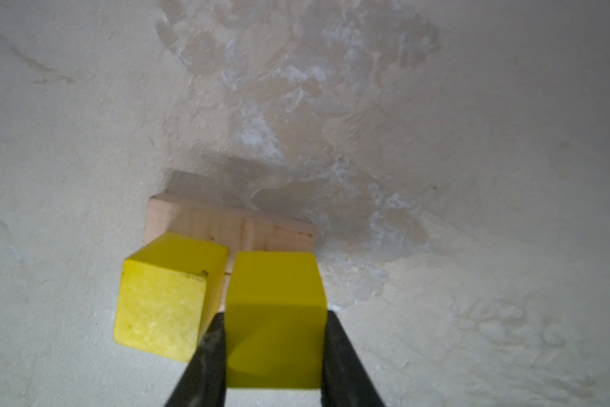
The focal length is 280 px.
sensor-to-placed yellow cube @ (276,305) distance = 8.2 centimeters
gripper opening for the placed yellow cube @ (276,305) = 3.0 centimeters
